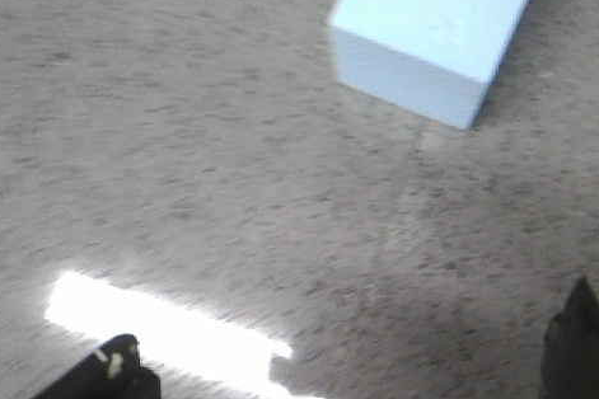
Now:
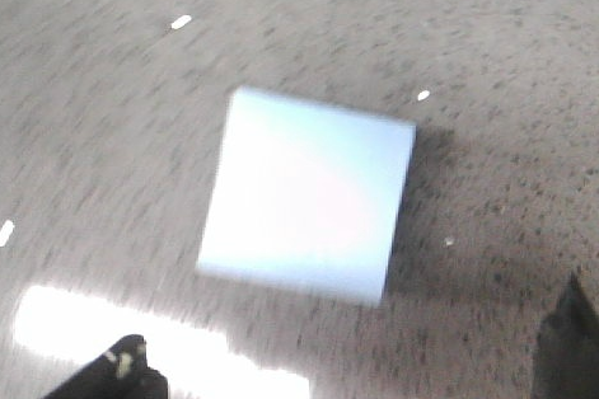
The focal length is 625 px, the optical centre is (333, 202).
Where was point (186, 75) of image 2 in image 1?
out of view
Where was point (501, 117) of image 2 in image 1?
out of view
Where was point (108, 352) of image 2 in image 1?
on the gripper
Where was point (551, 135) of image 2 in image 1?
out of view
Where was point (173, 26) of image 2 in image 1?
out of view
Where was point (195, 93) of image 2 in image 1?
out of view
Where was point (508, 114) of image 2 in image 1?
out of view
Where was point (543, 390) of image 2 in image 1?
on the gripper
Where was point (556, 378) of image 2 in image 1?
on the gripper
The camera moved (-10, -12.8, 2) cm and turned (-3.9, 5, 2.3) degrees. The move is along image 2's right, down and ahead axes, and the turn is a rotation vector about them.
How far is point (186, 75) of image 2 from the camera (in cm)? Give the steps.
In image 1: out of view, so can't triangulate
Depth by eye ≈ 25.9 cm
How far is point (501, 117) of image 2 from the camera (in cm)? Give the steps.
In image 1: out of view, so can't triangulate
Depth by eye ≈ 25.9 cm
